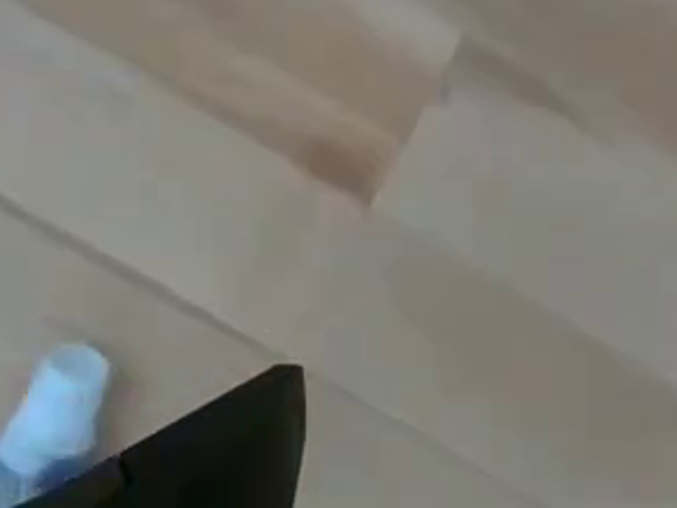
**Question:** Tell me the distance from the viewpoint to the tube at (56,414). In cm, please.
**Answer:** In camera coordinates, the tube at (56,414) has a depth of 19.0 cm.

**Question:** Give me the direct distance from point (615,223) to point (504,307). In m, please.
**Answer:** The straight-line distance between point (615,223) and point (504,307) is 0.032 m.

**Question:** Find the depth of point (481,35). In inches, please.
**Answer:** Point (481,35) sits 6.4 in from the camera.

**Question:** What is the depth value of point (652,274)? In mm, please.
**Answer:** The range from the camera to point (652,274) is 164 mm.

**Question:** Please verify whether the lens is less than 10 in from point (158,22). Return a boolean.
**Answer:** true

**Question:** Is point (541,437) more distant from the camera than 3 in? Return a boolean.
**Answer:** true

